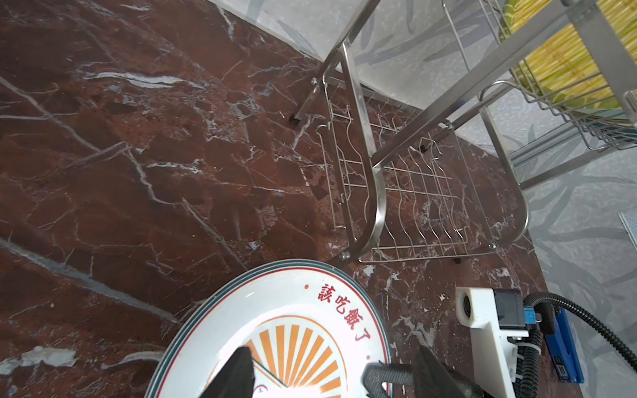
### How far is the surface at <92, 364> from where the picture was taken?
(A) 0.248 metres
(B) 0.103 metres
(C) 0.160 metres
(A)

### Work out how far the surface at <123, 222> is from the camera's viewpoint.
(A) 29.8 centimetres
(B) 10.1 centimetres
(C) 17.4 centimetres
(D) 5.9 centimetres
(A)

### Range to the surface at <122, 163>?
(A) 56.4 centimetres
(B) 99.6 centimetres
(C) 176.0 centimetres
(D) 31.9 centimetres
(D)

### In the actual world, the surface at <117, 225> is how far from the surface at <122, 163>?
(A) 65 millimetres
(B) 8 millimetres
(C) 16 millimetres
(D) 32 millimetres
(A)

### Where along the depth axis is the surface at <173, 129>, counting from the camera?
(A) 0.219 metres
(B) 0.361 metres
(B)

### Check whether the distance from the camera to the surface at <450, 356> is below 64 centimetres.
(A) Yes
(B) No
(A)

